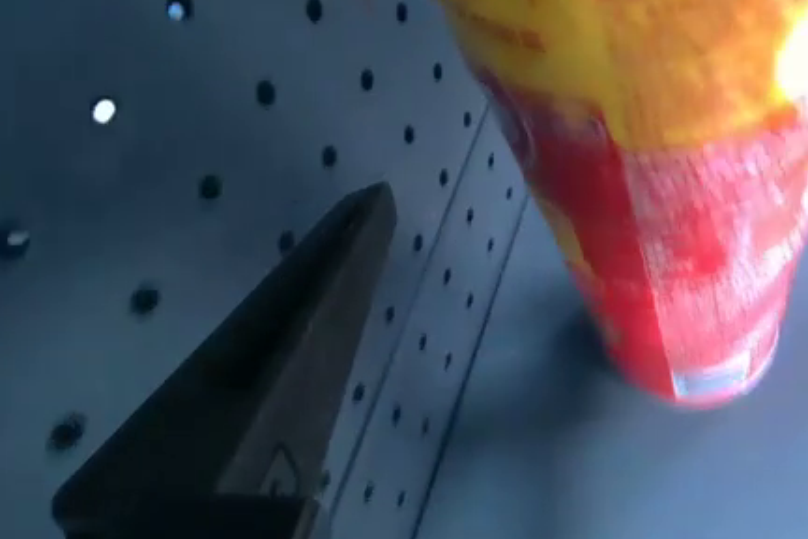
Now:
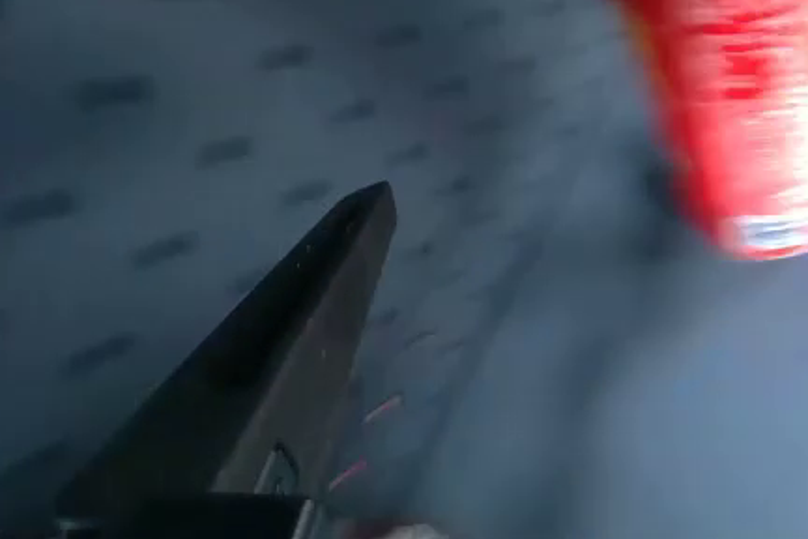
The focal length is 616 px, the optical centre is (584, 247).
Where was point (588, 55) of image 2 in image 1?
[482, 208]
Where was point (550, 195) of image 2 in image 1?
[457, 363]
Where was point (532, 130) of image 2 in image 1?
[431, 298]
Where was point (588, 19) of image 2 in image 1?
[479, 173]
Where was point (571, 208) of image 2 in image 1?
[482, 374]
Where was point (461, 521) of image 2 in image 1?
out of view
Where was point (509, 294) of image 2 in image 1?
[422, 487]
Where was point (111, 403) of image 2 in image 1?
out of view
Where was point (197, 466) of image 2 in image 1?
on the gripper
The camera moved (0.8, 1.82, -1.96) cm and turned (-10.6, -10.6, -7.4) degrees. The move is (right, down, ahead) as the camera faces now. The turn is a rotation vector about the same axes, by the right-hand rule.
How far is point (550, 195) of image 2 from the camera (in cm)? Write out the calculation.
Match in image 1: (457, 363)
Lens distortion: small
Without the rotation = (457, 363) rotated by (10.6, 10.6, 7.4) degrees = (568, 237)
Shift in y = 237 - 195 = 42 px
Pixels from centre = 237 - 247 = -10 px
Depth = (focal length × move down - pixels from centre × move ahead) / shift = (616 × 1.82 - (-10) × (-1.96)) / 42 = (1121.12 - 19.6) / 42 = 1101.52 / 42 = 26.2 cm
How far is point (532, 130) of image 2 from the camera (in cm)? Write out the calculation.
Match in image 1: (431, 298)
Lens distortion: small
Without the rotation = (431, 298) rotated by (10.6, 10.6, 7.4) degrees = (550, 171)
Shift in y = 171 - 130 = 41 px
Pixels from centre = 171 - 247 = -76 px
Depth = (focal length × move down - pixels from centre × move ahead) / shift = (616 × 1.82 - (-76) × (-1.96)) / 41 = (1121.12 - 148.96) / 41 = 972.16 / 41 = 23.7 cm
